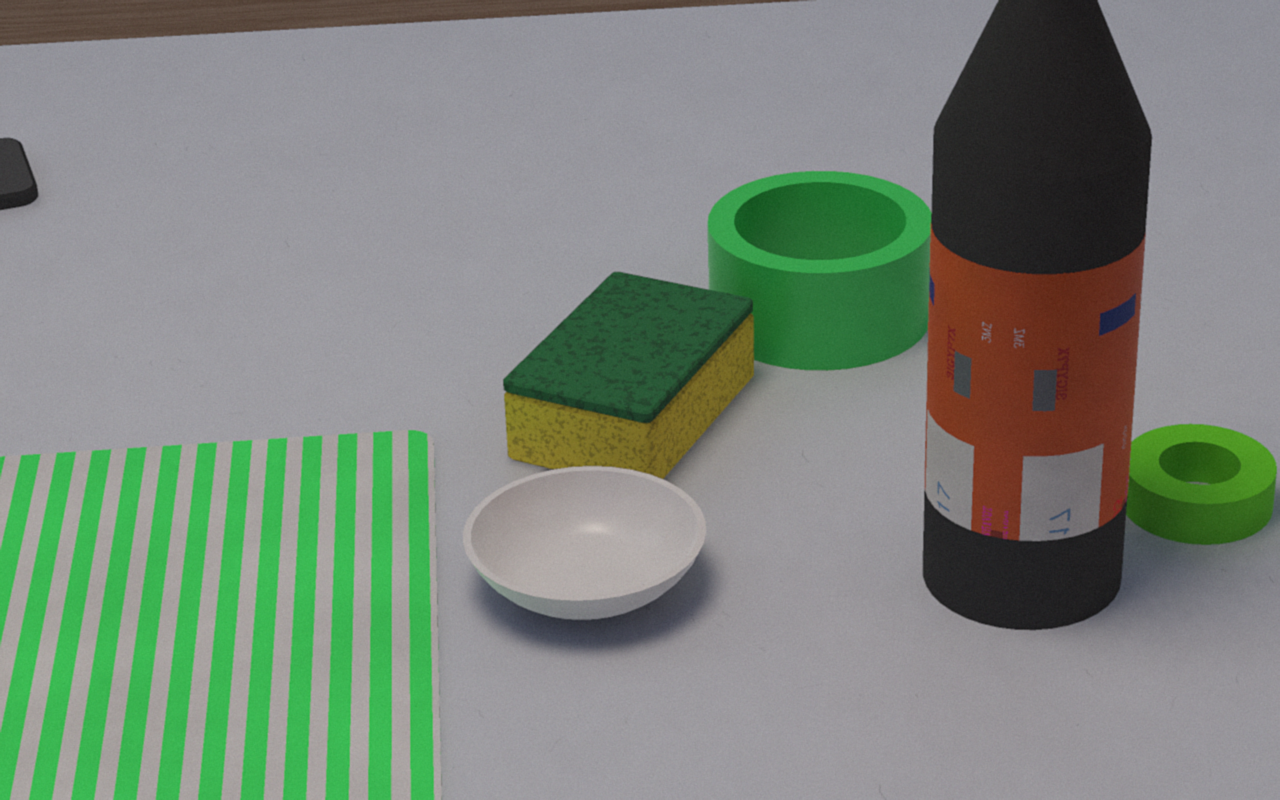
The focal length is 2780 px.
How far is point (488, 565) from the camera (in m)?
1.06
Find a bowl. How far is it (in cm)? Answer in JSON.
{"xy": [584, 540], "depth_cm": 108.7}
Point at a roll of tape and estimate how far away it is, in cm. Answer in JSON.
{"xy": [1200, 506], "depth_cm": 107.0}
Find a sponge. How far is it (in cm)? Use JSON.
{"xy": [630, 376], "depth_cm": 112.8}
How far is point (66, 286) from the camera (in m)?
1.29
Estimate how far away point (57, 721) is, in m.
1.00
